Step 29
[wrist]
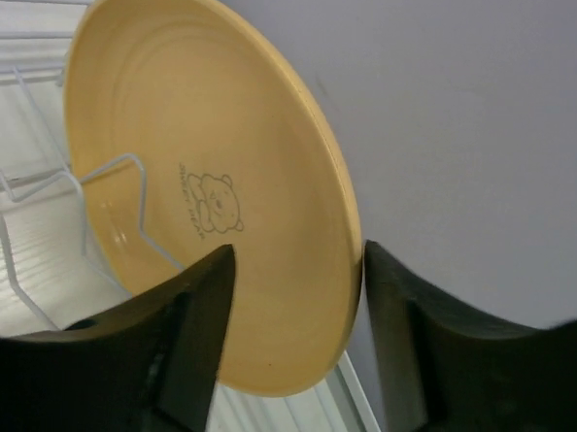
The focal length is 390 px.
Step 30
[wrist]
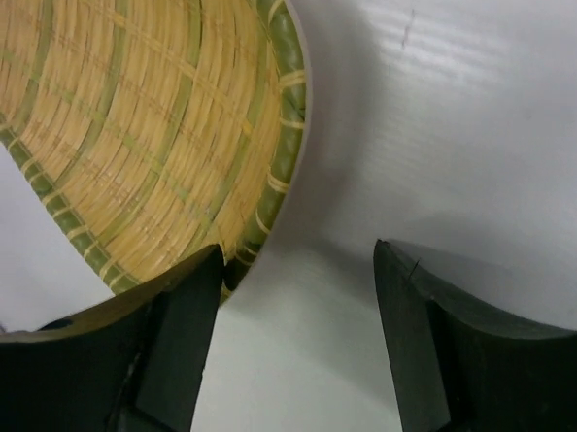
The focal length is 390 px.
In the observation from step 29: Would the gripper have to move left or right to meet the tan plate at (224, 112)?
Left.
